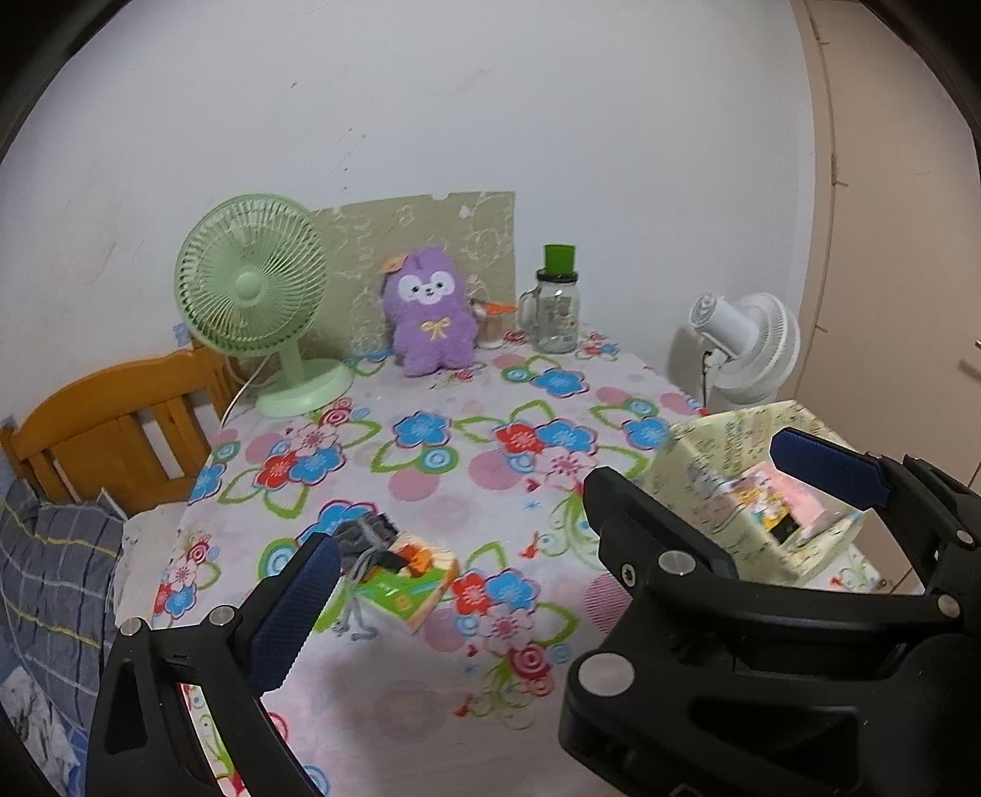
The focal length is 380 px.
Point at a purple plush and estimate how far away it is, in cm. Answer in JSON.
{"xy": [423, 300], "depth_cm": 57.2}
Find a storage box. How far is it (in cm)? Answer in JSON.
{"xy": [710, 446], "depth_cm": 30.7}
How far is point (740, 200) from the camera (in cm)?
72.6
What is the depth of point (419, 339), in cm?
57.4
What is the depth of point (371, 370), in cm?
63.0
